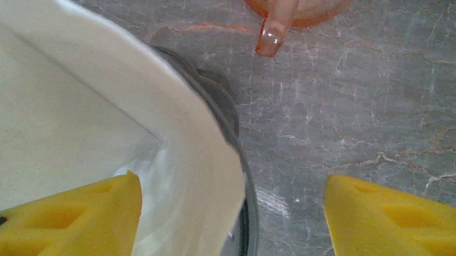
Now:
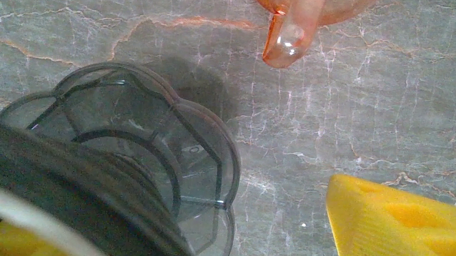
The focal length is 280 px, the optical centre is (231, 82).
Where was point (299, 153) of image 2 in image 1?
[290, 135]
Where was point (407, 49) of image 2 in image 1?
[377, 46]
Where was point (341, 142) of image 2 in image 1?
[326, 126]
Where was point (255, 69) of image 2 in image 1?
[252, 64]
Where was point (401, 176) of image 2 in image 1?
[380, 155]
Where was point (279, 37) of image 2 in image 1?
[264, 30]
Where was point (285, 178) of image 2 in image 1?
[280, 158]
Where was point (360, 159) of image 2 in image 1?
[343, 140]
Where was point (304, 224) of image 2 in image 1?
[297, 200]
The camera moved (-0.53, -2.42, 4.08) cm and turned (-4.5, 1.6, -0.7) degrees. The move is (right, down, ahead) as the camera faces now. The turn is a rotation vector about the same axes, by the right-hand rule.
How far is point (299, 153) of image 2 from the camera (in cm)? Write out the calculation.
In image 1: (290, 135)
Lens distortion: small
With the camera's turn undone = (290, 135) rotated by (4.5, -1.6, 0.7) degrees = (281, 113)
Parallax in y = 113 − 153 = -40 px
Pixels from centre = 113 − 82 = 31 px
Depth = (focal length × move down − pixels from centre × move ahead) / parallax = (280 × (-2.42) − 31 × 4.08) / (-40) = (-677.6 − 126.48) / (-40) = -804.08 / (-40) = 20.1 cm
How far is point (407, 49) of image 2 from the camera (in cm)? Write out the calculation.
In image 1: (377, 46)
Lens distortion: small
With the camera's turn undone = (377, 46) rotated by (4.5, -1.6, 0.7) degrees = (370, 26)
Parallax in x = 370 − 407 = -37 px
Pixels from centre = 370 − 231 = 139 px
Depth = (focal length × move right − pixels from centre × move ahead) / parallax = (280 × (-0.53) − 139 × 4.08) / (-37) = (-148.4 − 567.12) / (-37) = -715.52 / (-37) = 19.3 cm
